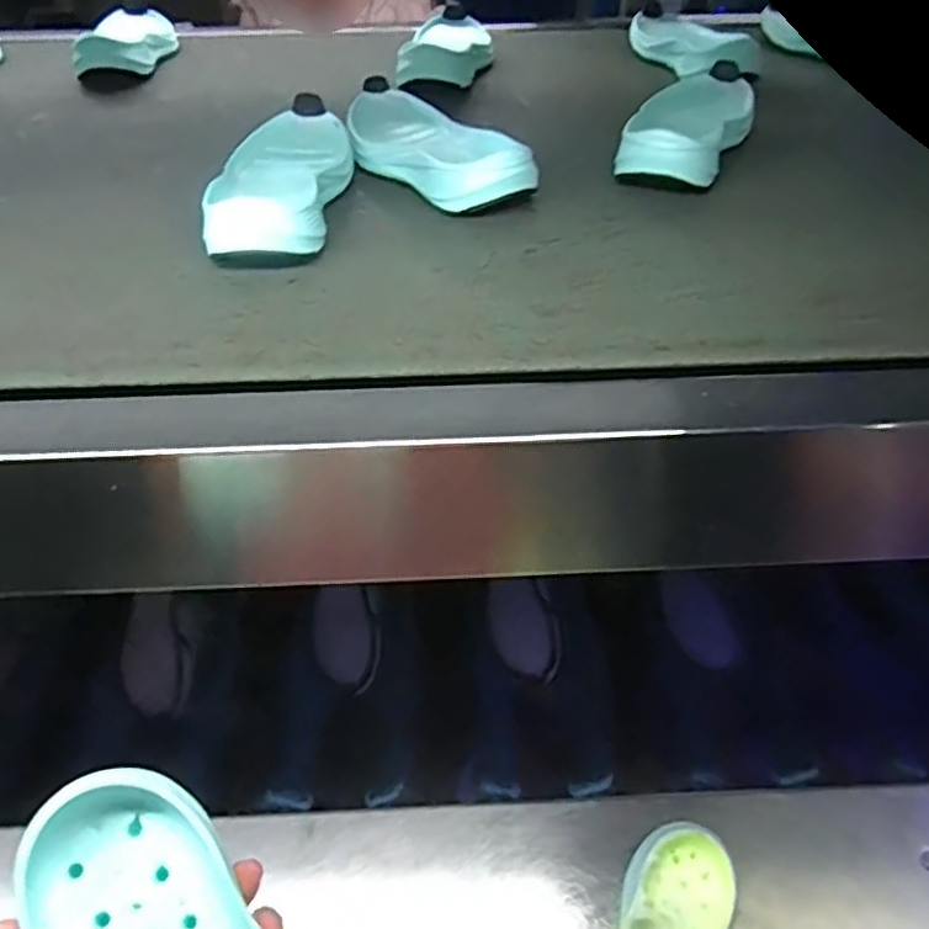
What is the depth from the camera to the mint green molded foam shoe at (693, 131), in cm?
56.7
